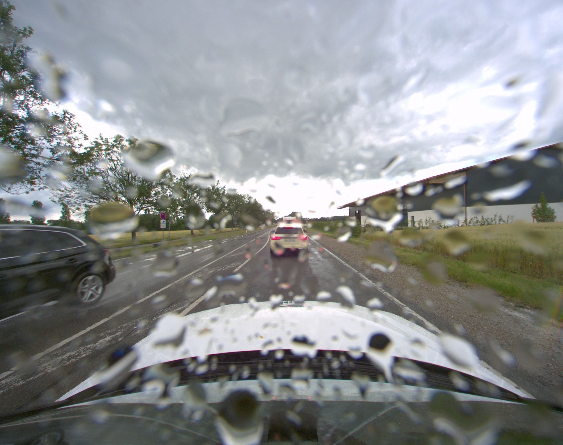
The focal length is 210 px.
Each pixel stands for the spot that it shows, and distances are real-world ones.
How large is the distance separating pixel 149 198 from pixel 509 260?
2720 cm

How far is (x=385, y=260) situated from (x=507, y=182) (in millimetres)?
31807

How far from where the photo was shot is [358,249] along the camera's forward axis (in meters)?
12.1

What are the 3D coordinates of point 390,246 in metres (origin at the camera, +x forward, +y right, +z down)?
(12.54, 6.24, 1.51)

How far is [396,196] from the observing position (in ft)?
154

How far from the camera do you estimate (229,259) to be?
30.1 ft

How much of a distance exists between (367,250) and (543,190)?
3408cm

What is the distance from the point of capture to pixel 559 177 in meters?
27.8

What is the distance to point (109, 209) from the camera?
74.3 feet

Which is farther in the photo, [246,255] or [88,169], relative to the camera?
[88,169]

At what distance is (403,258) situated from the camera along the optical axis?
877 centimetres

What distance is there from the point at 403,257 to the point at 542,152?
36.2 metres

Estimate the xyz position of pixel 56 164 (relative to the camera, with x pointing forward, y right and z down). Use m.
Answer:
(14.62, -15.90, -3.86)

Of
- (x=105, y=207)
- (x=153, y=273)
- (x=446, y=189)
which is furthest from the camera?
(x=446, y=189)

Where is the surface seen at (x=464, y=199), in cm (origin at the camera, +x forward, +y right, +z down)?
(2892, 2456, -299)

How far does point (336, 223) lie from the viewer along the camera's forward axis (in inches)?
1376

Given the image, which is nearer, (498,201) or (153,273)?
(153,273)

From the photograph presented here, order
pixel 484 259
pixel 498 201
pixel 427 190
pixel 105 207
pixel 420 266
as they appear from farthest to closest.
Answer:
pixel 427 190 → pixel 498 201 → pixel 105 207 → pixel 484 259 → pixel 420 266

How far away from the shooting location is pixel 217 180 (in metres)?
53.1

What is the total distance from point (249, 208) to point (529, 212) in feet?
223

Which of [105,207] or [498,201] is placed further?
[498,201]

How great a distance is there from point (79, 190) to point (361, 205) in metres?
67.3

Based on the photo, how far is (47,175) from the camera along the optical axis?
14082mm
